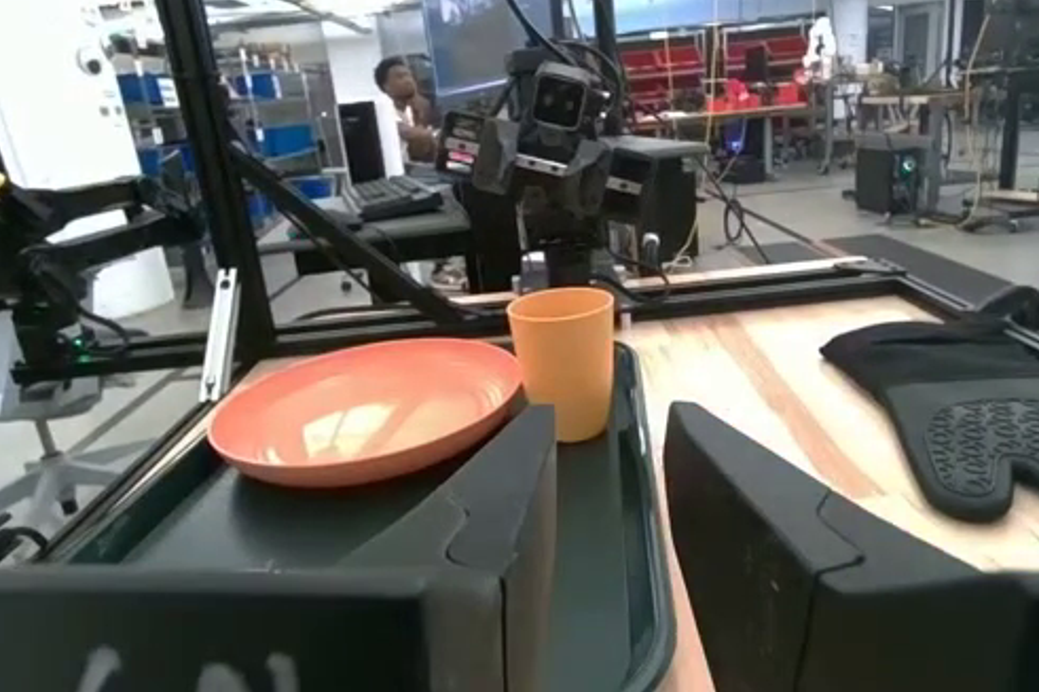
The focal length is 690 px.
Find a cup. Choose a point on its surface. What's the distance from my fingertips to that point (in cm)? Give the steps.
Where the fingertips would meet: at (609, 436), depth ≈ 10.9 cm
Cup: at (559, 362), depth ≈ 48.8 cm
Ahead = object depth − fingertip depth = 48.8 − 10.9 = 37.9 cm
Right of the fingertips ≈ 0.2 cm
Down from the fingertips ≈ 1.3 cm
Total distance = √(ahead² + right² + down²) = √(37.9² + 0.2² + 1.3²) = 37.9 cm
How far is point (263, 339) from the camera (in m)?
0.763
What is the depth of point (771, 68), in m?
4.751
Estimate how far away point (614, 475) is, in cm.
47.2
